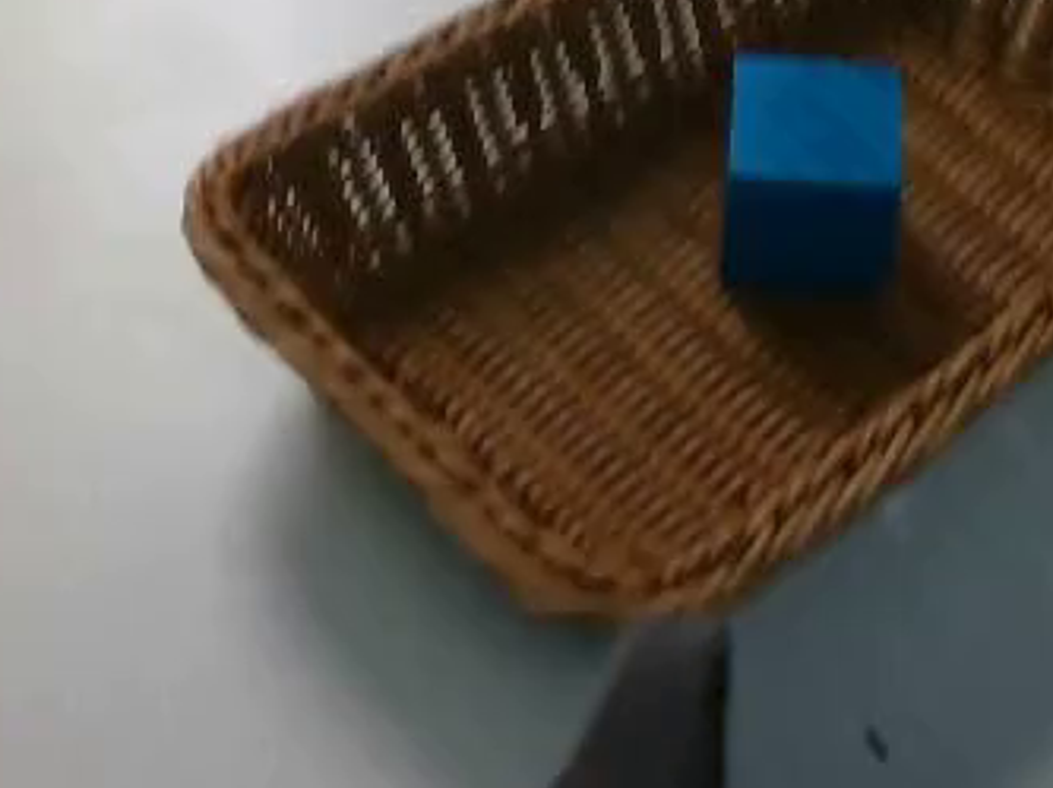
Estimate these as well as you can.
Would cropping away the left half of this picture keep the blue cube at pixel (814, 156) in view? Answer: yes
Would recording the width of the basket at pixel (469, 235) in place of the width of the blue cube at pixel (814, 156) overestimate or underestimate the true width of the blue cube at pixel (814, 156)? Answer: overestimate
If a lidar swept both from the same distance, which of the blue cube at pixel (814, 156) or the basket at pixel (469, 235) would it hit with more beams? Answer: the basket
